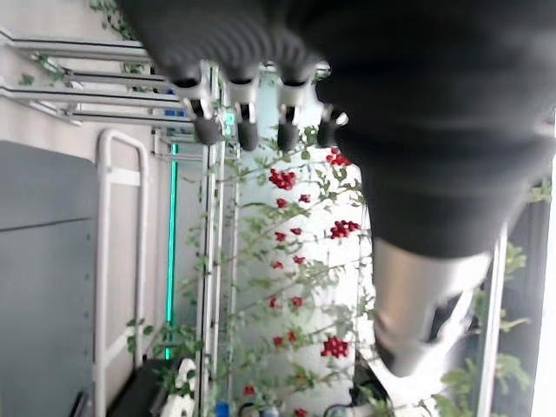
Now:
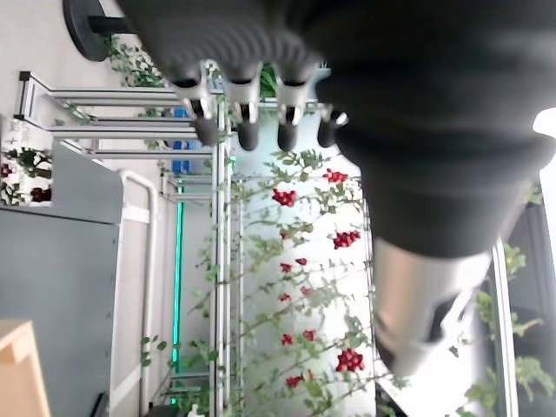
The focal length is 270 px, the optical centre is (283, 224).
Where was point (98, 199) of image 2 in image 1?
[66, 194]
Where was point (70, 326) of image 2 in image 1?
[42, 335]
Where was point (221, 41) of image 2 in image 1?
on the gripper
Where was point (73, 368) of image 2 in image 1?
[49, 375]
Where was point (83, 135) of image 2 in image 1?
[58, 98]
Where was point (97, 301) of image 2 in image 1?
[72, 303]
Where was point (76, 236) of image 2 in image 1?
[39, 242]
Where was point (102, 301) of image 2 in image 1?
[79, 301]
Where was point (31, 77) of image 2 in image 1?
out of view
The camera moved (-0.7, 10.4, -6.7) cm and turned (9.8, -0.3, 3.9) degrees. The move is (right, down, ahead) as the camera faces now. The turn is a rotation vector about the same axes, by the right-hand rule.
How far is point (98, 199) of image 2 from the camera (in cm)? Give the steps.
Same point in image 1: (66, 194)
Lens distortion: small
With the camera's turn undone = (66, 194) rotated by (-9.8, 0.3, -3.9) degrees = (68, 255)
Disparity in y = 255 - 199 = 56 px
Pixels from centre = 255 - 224 = 31 px
Depth = (focal length · move down - pixels from centre · move ahead) / disparity = (270 · 10.4 - 31 · (-6.7)) / 56 = (2808 - (-207.7)) / 56 = 3015.7 / 56 = 53.9 cm
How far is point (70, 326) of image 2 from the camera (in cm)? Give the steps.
Same point in image 1: (42, 335)
Lens distortion: small
With the camera's turn undone = (42, 335) rotated by (-9.8, 0.3, -3.9) degrees = (32, 411)
Disparity in y = 411 - 326 = 85 px
Pixels from centre = 411 - 224 = 187 px
Depth = (focal length · move down - pixels from centre · move ahead) / disparity = (270 · 10.4 - 187 · (-6.7)) / 85 = (2808 - (-1252.9)) / 85 = 4060.9 / 85 = 47.8 cm
